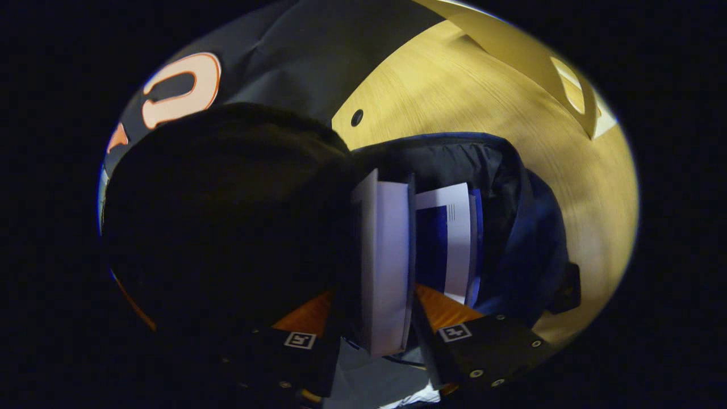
Question: Distance of the blue-and-white book seen at (451, 238) from the lens?
Answer: 6.7 inches

Question: So how far away from us is the table seen at (454, 85) in this picture?
Answer: 7.7 inches

Question: How much more distant than the point at (469, 318) is the point at (356, 85)?
Answer: 13.5 inches

Question: Could you estimate how far the point at (492, 202) is from the camera?
Answer: 6.2 inches

Question: Farther one, the point at (448, 204) or the point at (387, 74)?
Answer: the point at (387, 74)

Question: What's the depth to the point at (494, 169)?
Answer: 5.9 inches

